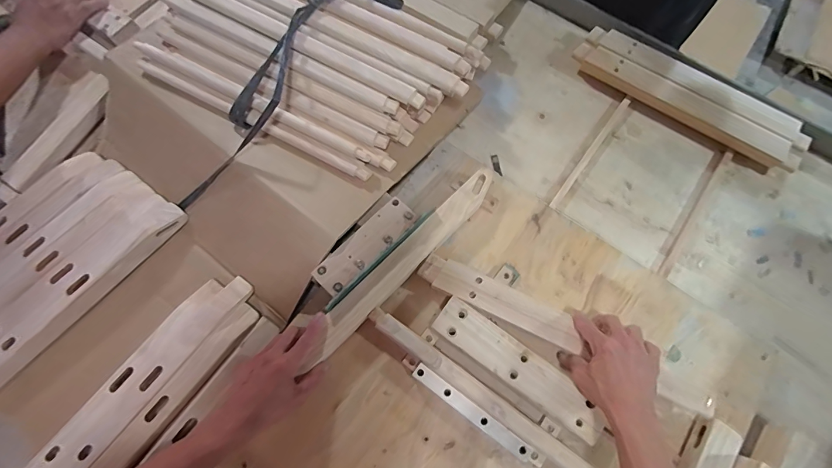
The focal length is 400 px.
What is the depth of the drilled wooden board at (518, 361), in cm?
54.5
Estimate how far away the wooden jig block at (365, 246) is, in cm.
58.7
